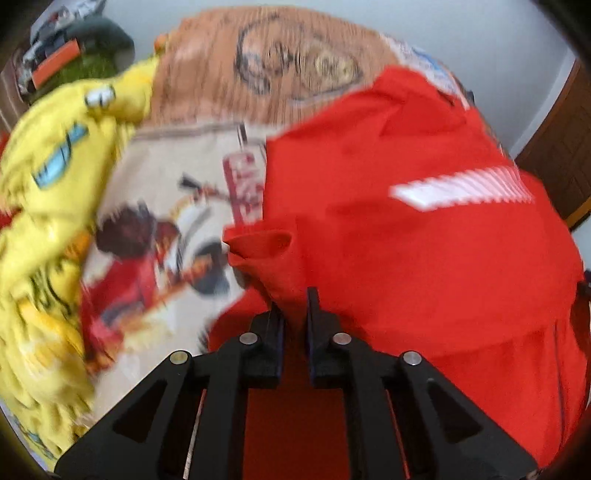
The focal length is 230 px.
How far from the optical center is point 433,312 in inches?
3.73

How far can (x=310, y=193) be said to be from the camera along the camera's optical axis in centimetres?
18.1

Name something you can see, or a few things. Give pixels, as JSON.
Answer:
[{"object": "yellow garment", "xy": [48, 207]}]

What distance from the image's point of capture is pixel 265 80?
255 mm

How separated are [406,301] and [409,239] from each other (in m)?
0.04

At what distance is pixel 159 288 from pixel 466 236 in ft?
0.75

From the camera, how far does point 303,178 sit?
0.20 m

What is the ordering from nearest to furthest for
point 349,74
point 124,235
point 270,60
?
point 124,235, point 270,60, point 349,74

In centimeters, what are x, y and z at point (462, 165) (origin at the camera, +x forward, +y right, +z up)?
(14.5, 13.8, 6.0)

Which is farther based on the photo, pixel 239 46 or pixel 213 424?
pixel 239 46

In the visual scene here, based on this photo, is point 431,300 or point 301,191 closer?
point 431,300

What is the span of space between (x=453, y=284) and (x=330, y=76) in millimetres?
346

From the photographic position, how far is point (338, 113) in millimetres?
234

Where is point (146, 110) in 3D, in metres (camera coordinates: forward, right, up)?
(0.212, -0.195, 0.166)

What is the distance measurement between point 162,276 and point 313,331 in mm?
150

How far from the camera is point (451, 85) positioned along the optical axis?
0.886ft

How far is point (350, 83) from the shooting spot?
30.6 centimetres

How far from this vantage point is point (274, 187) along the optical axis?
0.642ft
